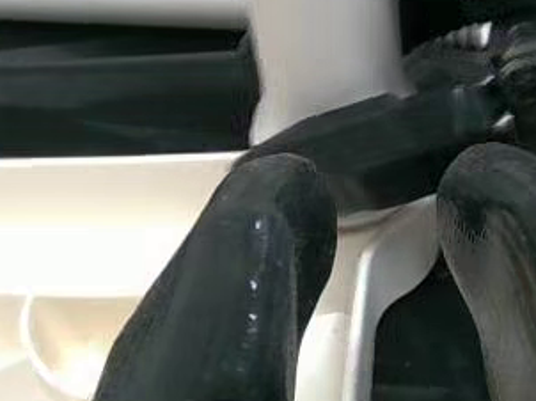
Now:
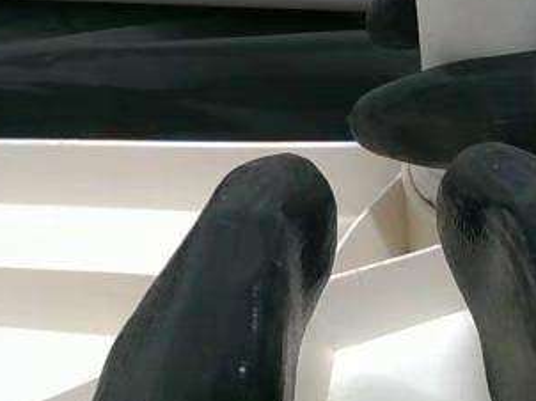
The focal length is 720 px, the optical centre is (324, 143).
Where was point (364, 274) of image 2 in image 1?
hidden
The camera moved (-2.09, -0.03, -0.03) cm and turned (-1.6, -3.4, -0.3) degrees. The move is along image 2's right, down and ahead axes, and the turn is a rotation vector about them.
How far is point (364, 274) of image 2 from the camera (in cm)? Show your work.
In image 1: hidden, so can't triangulate
Estimated depth ≈ 18.6 cm
